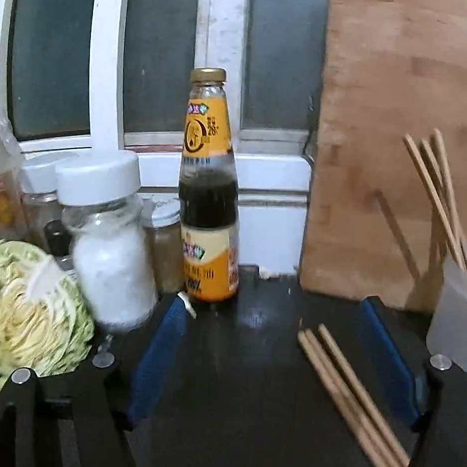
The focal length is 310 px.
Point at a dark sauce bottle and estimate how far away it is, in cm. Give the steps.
Location: (208, 195)
Endpoints: (178, 186), (238, 185)
Size in the image = √((238 - 178)² + (186 - 185)²) = 60 px
True size ≈ 5.6 cm
Depth = focal length × true size / size in the image = 310 × 5.6 / 60 = 28.9 cm
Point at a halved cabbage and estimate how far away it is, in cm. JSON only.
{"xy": [21, 315], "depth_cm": 19.1}
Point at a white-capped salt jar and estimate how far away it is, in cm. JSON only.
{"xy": [108, 245], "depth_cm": 23.2}
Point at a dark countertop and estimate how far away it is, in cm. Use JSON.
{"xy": [251, 385], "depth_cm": 23.3}
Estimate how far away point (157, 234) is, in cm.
30.1
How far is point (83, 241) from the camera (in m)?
0.22
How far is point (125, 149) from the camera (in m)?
0.35
